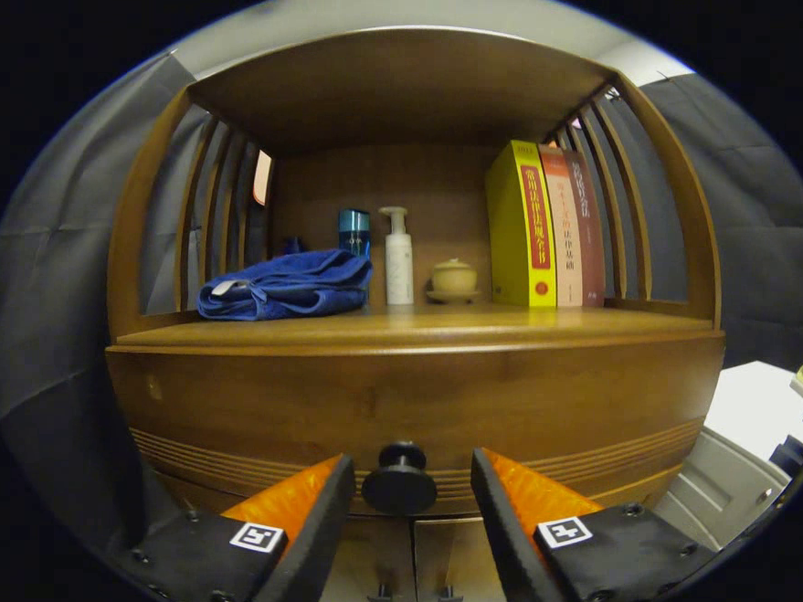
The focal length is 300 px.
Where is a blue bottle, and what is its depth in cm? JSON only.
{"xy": [354, 232], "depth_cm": 44.7}
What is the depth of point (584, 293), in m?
0.355
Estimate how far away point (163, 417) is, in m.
0.169
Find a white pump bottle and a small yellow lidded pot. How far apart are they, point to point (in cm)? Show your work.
White pump bottle: pixel (397, 259), depth ≈ 47.0 cm
Small yellow lidded pot: pixel (453, 278), depth ≈ 44.4 cm
Gap across the image ≈ 9.6 cm
Depth gap = 47.0 - 44.4 = 2.6 cm
Straight-line distance = sqrt(gap across the image^2 + depth gap^2) = sqrt(9.6^2 + 2.6^2) = 9.9 cm
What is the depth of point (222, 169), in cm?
33.9
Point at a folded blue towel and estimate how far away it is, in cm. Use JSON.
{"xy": [288, 287], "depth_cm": 27.1}
